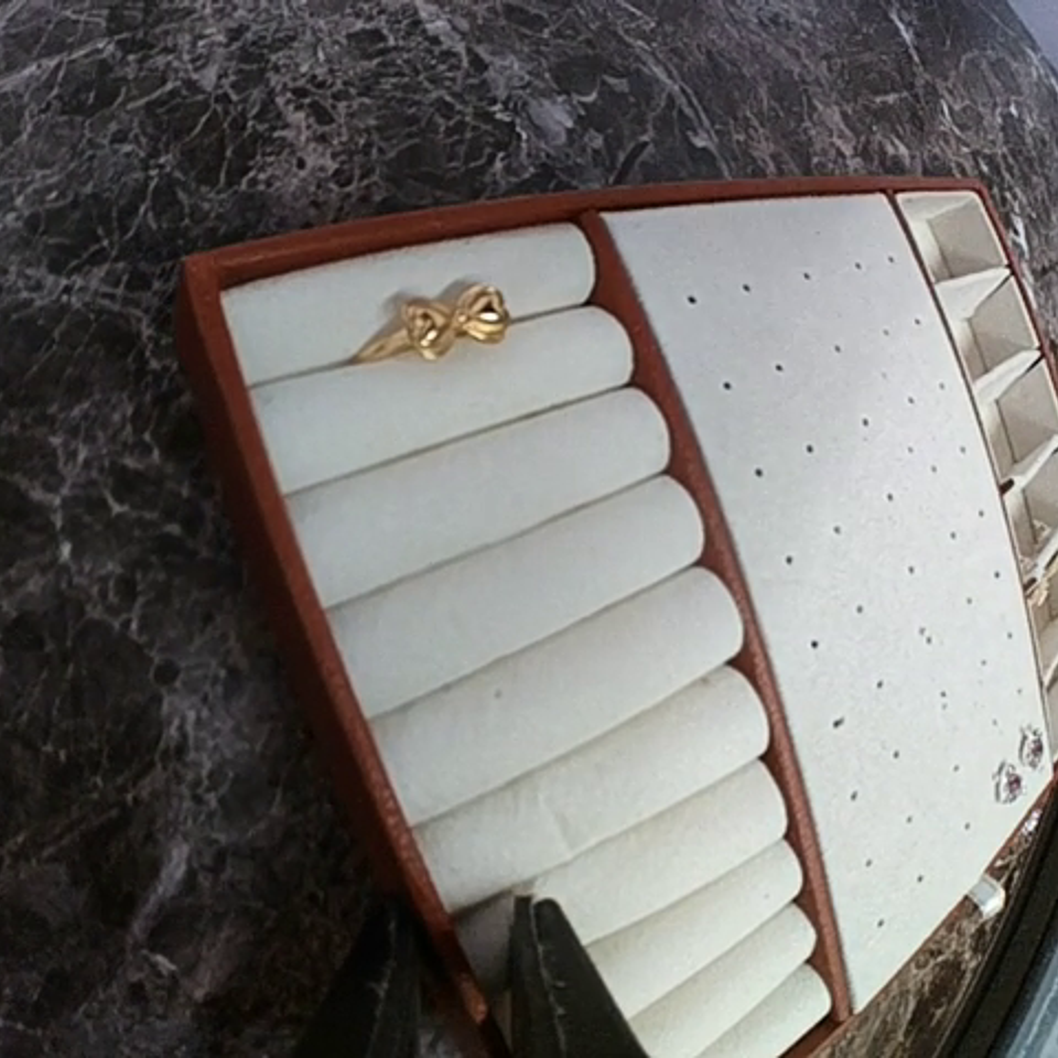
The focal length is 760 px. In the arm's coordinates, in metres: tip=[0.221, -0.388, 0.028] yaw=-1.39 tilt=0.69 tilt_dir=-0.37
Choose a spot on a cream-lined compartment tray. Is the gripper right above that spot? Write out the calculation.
Cream-lined compartment tray: pixel (596, 560)
Spot straight below the gripper: (466, 933)
Gap right in the image ≈ 0.014 m
Gap up in the image ≈ 0.050 m
Image right, in the arm's axes = (cos(yaw), sin(yaw)) = (cos(-1.39), sin(-1.39)) = (0.180, -0.984)
Image up, in the arm's axes = (-sin(yaw), cos(yaw)) = (0.984, 0.180)
Move = gap right × image right + gap up × image up = 0.014 × (0.180, -0.984) + 0.050 × (0.984, 0.180) = (0.052, -0.005) m
Goal = tip + move = (0.221, -0.388) + (0.052, -0.005) = (0.273, -0.393) m
Distance to move = √(0.052² + (-0.005)²) = 0.052 m
Lined up (within 0.02 m)? 0.052 ≥ 0.02, so no
